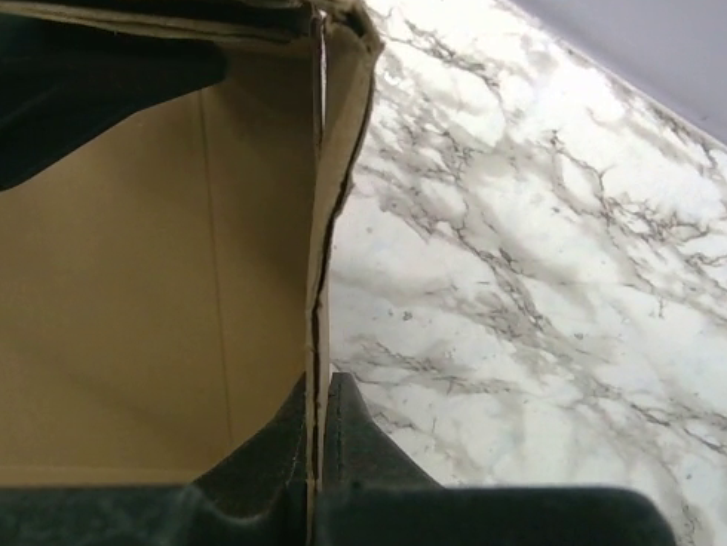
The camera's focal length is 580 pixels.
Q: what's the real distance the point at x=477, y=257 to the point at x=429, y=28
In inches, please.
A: The distance is about 8.6 inches.
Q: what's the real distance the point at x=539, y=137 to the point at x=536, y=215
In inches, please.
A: The distance is about 2.9 inches.
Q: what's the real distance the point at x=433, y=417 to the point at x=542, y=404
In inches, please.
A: The distance is about 3.2 inches.
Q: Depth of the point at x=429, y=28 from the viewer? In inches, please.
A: Looks like 20.9 inches.
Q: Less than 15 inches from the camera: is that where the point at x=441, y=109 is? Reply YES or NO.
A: NO
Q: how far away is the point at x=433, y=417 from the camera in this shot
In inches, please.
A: It's roughly 16.4 inches from the lens.
